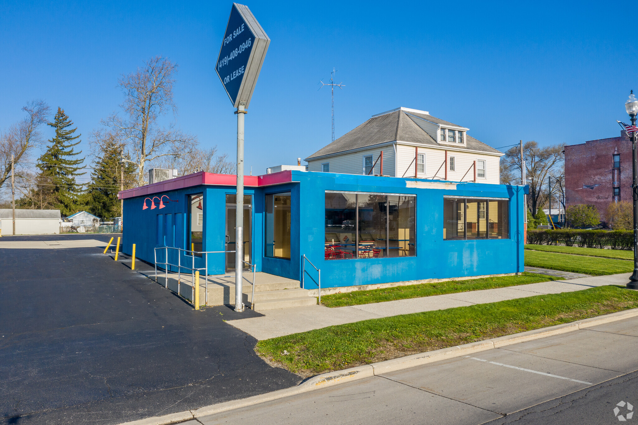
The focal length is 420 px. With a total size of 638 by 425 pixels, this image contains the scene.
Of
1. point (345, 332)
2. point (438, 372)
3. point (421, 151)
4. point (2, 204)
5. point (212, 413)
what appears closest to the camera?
point (212, 413)

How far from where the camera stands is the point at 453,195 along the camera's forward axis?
14938mm

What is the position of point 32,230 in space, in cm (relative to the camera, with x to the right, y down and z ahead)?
(-3755, 231, 5575)

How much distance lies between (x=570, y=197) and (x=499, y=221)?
51.7m

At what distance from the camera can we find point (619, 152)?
54562 mm

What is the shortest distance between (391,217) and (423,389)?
27.1ft

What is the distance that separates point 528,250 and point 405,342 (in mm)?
23900

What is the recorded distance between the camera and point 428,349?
7.29 metres

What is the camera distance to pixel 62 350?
6977 millimetres

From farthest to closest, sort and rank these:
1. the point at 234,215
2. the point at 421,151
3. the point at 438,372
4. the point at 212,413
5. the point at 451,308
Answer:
the point at 421,151, the point at 234,215, the point at 451,308, the point at 438,372, the point at 212,413

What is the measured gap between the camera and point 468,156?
33406mm

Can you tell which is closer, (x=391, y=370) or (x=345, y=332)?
(x=391, y=370)

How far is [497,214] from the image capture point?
53.4 ft

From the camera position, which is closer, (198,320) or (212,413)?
(212,413)

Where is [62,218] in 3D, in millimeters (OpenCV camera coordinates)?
(-37731, 892, 62406)

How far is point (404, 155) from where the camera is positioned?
29.7 m

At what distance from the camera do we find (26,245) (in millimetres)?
31141

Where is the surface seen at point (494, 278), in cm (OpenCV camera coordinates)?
(655, 244, 1581)

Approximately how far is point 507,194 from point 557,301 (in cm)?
589

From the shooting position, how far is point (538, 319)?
31.3ft

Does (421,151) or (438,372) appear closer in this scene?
(438,372)

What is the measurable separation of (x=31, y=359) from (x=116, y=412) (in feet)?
8.93

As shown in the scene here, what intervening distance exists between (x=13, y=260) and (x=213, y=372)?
1868cm
